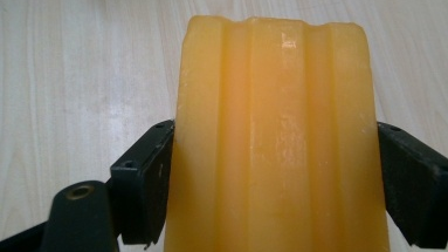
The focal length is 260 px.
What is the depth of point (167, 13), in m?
0.236
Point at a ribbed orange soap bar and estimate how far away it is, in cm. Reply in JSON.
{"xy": [276, 192], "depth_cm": 7.8}
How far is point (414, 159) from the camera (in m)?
0.069
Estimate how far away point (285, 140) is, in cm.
8.1
